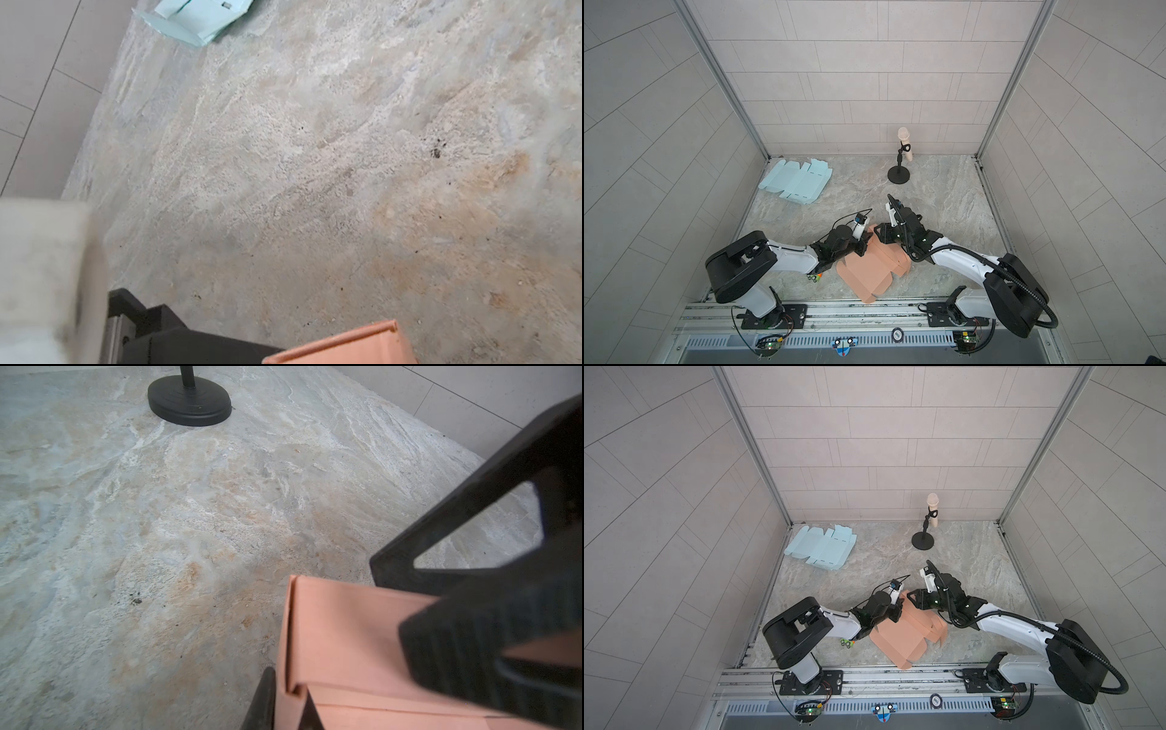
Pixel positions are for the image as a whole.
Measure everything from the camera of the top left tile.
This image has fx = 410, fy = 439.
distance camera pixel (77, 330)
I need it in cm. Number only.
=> 7.7
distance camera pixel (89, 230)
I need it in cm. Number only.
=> 8.8
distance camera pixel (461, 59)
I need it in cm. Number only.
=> 23.1
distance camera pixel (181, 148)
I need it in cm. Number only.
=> 42.1
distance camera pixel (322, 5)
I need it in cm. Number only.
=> 34.1
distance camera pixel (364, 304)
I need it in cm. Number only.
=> 22.1
